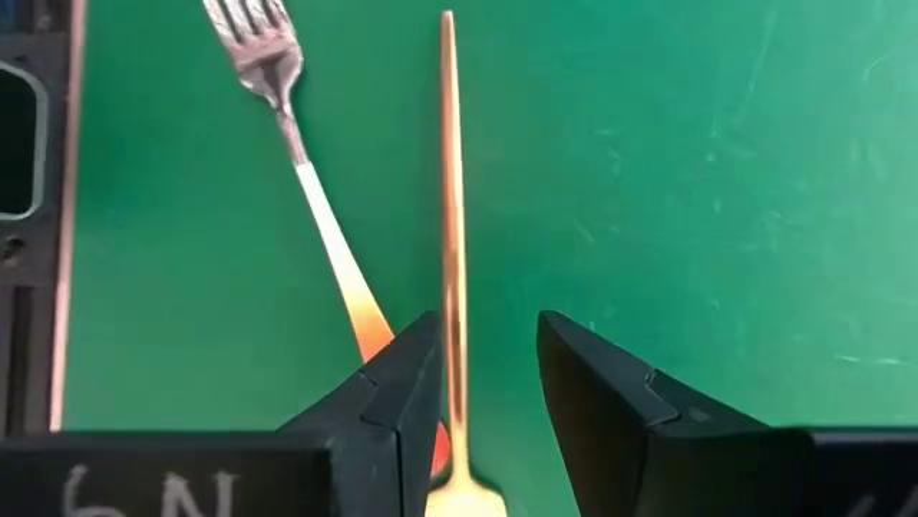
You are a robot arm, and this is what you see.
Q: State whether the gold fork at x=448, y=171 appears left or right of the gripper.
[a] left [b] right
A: a
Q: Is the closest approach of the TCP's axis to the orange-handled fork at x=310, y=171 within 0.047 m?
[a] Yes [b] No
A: b
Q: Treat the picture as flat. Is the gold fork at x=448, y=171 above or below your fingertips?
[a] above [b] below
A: a
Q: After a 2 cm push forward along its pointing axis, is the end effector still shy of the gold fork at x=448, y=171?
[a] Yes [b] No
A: a
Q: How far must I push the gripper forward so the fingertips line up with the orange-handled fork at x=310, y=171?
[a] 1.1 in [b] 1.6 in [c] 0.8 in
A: b
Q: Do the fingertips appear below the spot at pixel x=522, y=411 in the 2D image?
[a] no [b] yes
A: a
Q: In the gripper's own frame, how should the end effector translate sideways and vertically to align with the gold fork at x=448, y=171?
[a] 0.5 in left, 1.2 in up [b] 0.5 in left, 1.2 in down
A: a
